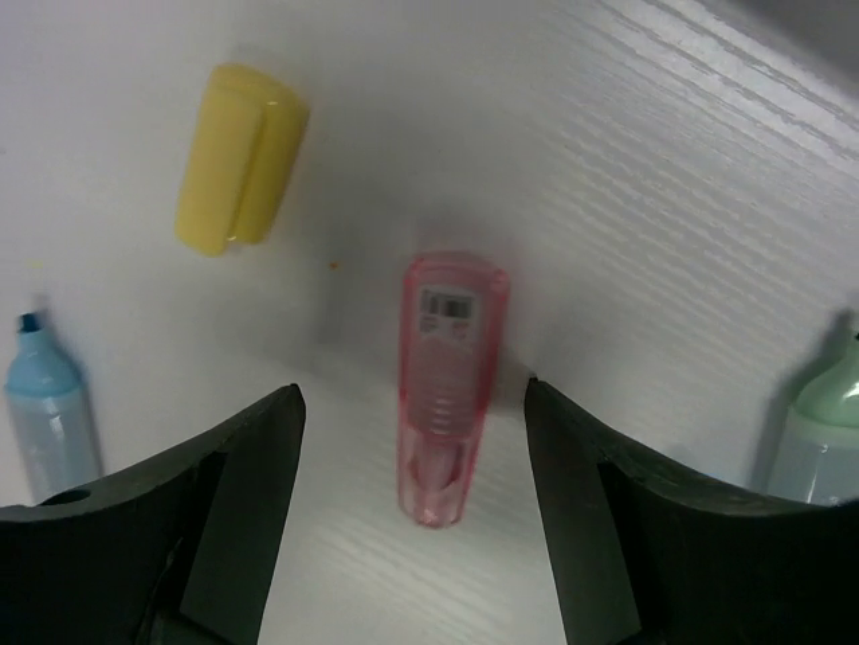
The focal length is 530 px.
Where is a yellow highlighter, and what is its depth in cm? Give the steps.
Pixel: (251, 120)
Edge pixels: (209, 254), (266, 75)
Apparent span = √((266 - 209)² + (254 - 75)²) = 188 px
Real span ≈ 4.8 cm
Depth = focal length × real span / apparent span = 530 × 4.8 / 188 = 13.5 cm
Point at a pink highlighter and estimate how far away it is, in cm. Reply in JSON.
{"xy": [454, 292], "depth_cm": 13.6}
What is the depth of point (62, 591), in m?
0.06
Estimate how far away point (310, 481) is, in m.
0.18
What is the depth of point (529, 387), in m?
0.15
